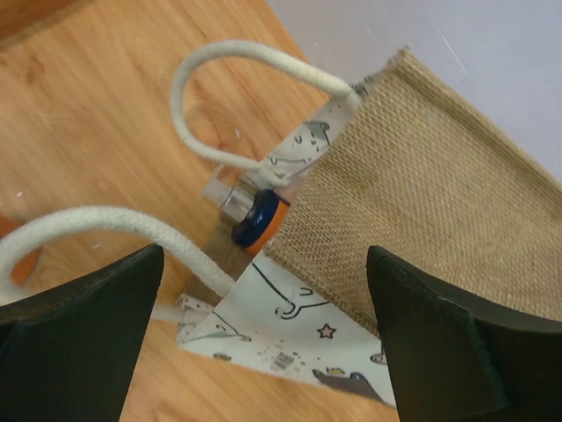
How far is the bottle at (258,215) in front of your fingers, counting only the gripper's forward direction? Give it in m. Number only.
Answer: 0.089
